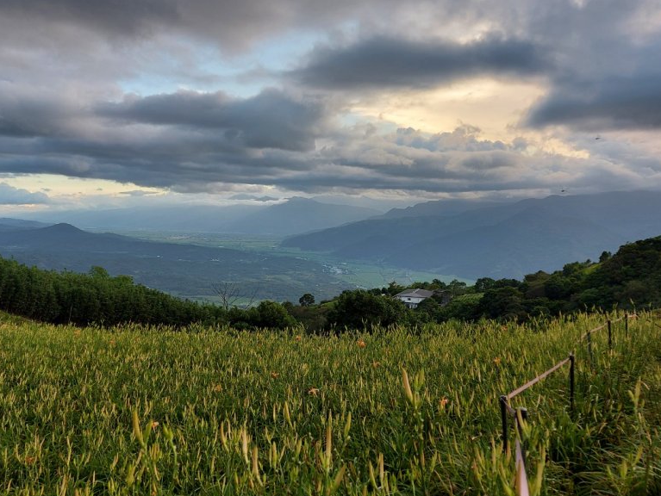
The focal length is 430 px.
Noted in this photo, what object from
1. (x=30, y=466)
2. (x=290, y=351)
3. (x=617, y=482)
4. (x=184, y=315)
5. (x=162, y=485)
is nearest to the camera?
(x=617, y=482)

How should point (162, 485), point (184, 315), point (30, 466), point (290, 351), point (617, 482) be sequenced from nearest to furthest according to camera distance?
point (617, 482)
point (162, 485)
point (30, 466)
point (290, 351)
point (184, 315)

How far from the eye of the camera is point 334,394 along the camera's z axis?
6530 millimetres

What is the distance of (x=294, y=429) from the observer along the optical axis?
4791 millimetres

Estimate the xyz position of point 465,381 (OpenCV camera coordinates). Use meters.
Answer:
(1.98, 1.94, 6.39)

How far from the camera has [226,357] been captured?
10.3 m

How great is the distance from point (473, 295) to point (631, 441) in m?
62.3

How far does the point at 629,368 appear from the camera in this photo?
18.1ft

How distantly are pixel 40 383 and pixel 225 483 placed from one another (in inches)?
257

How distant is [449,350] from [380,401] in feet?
11.1

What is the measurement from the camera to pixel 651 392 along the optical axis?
4848mm

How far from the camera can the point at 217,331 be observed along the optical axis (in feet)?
48.2

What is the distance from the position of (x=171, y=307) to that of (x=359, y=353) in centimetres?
3024

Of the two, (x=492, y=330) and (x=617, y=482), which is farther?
(x=492, y=330)

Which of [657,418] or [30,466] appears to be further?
[30,466]

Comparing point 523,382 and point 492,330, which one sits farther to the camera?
point 492,330

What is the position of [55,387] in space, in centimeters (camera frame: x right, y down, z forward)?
(-491, 249, 777)

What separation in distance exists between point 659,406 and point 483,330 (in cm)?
675

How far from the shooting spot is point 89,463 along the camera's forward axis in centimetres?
482

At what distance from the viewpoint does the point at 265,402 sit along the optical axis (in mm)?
6437

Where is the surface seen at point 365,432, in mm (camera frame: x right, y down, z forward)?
(381, 1988, 4749)

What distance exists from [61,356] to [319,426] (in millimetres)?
7953

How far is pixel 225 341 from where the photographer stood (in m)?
12.3
